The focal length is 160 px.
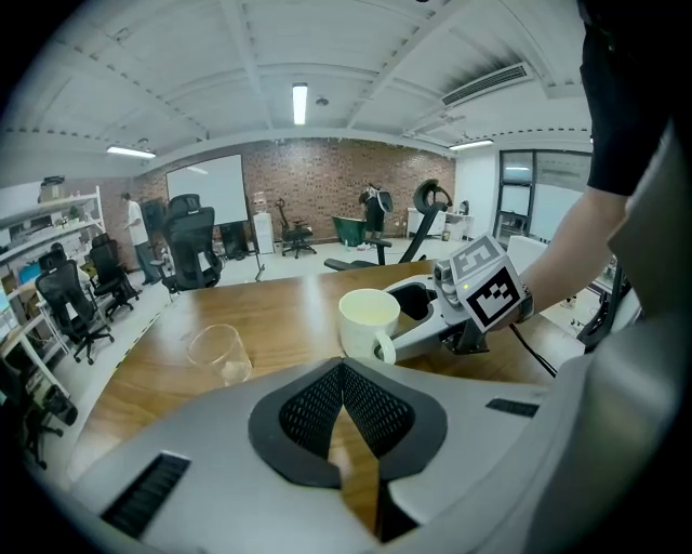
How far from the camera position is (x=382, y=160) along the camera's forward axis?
359.6 cm

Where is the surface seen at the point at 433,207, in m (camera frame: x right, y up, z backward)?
(0.403, 0.279, -0.632)

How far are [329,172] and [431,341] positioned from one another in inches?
159.34

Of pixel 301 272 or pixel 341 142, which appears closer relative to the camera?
pixel 301 272

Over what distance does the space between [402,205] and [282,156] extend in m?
3.245

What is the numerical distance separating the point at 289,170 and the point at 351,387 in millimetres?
4050

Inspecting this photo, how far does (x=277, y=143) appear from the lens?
2.924 m

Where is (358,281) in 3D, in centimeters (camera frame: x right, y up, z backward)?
(5.4, -3.4, -49.5)

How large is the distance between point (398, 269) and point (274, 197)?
3627 millimetres

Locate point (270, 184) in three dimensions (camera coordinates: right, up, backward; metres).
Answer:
(-1.547, 1.914, -3.208)

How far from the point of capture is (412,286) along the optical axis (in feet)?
0.834

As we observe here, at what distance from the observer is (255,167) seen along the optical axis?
9.806ft

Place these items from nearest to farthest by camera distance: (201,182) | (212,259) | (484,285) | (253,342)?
(484,285), (253,342), (212,259), (201,182)

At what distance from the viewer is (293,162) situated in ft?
10.406

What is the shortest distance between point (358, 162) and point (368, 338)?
14.034 ft

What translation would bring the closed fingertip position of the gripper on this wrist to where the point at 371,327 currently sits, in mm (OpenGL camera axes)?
(29, -15, -80)

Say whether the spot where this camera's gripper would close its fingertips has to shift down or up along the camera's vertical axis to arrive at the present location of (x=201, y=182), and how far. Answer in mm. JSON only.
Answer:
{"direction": "up", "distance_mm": 1224}

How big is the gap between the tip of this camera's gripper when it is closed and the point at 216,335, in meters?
0.216

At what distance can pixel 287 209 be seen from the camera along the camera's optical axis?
3491 mm

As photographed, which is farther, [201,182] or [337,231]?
[337,231]

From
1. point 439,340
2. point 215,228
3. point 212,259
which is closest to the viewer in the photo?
point 439,340

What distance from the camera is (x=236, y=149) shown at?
2729mm

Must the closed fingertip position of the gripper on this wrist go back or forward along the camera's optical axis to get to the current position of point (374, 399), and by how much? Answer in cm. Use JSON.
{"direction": "back", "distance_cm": 4.0}

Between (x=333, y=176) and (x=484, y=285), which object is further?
(x=333, y=176)

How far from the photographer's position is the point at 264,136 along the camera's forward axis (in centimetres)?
275.4

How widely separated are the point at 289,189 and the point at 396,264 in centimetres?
355.4

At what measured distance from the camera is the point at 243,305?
385mm
